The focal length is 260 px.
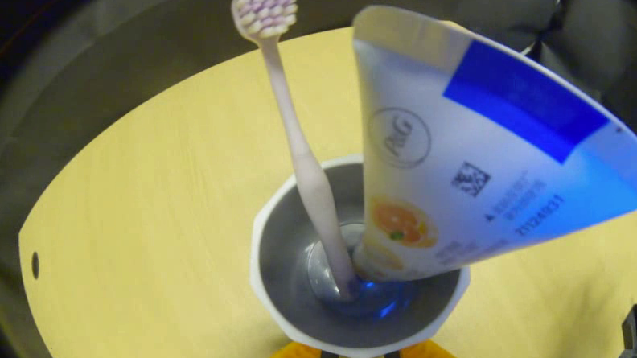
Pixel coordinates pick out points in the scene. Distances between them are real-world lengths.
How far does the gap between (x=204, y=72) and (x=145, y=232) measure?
31.3 cm

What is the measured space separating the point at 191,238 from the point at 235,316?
3.91 inches

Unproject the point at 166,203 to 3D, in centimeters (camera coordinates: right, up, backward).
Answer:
(-18.0, -2.4, -26.0)

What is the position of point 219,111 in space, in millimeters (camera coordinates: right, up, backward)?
(-137, 108, -324)

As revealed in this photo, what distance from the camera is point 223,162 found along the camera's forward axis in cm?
27.8

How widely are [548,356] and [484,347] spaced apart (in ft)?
0.343

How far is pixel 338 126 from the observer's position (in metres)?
0.287

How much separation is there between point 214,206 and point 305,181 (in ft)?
0.621

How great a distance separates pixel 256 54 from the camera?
0.396m

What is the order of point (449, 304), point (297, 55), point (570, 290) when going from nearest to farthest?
point (449, 304) → point (570, 290) → point (297, 55)

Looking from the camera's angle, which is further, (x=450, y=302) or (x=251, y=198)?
(x=251, y=198)

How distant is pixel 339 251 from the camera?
10.9cm

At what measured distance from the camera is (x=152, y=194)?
0.269m

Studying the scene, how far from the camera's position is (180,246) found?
0.231 metres

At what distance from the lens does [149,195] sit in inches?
10.58

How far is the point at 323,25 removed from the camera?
1.372 ft

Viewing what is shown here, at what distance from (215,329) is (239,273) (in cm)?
6.8

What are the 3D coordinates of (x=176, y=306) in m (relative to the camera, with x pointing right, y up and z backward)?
(-0.151, -0.135, -0.198)

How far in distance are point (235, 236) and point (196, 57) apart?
15.15 inches

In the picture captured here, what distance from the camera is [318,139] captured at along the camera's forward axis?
0.280 m

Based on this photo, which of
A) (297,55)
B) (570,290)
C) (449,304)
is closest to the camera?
(449,304)

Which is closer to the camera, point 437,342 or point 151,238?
point 437,342

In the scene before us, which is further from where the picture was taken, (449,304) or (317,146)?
(317,146)
